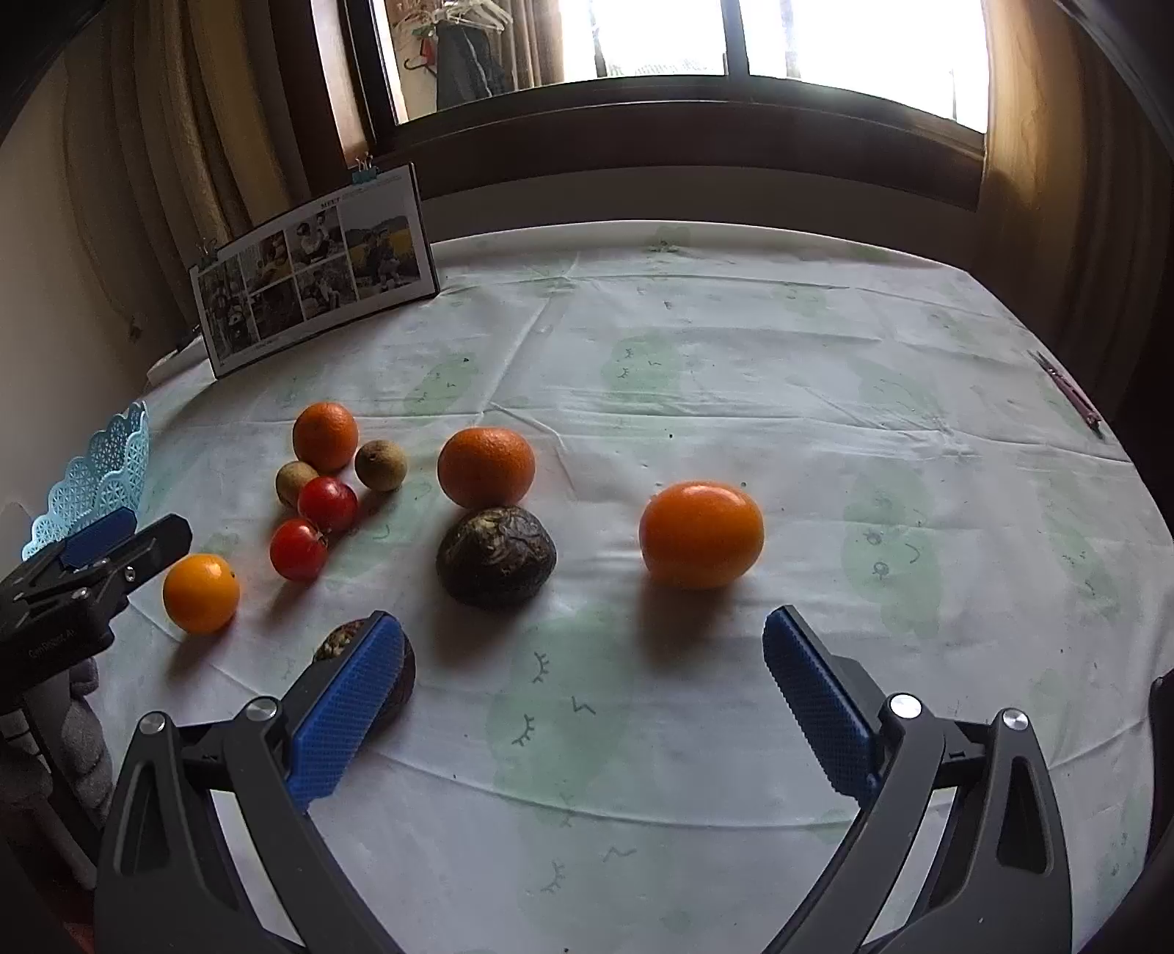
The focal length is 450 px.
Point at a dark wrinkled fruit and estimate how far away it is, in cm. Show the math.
Pixel: (499, 555)
Endpoints: (438, 574), (553, 541)
Size in pixels = √((553 − 438)² + (574 − 541)²) = 120 px
Real size ≈ 4.2 cm
Distance from the camera = focal length × real size / size in pixels = 450 × 4.2 / 120 = 15.8 cm
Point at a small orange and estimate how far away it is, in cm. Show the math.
Pixel: (698, 528)
Endpoints: (639, 535), (763, 535)
Size in pixels = 763 − 639 = 124 px
Real size ≈ 4.1 cm
Distance from the camera = focal length × real size / size in pixels = 450 × 4.1 / 124 = 14.9 cm
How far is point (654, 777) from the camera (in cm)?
10.8
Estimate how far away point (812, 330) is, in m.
0.262
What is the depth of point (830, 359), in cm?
23.7
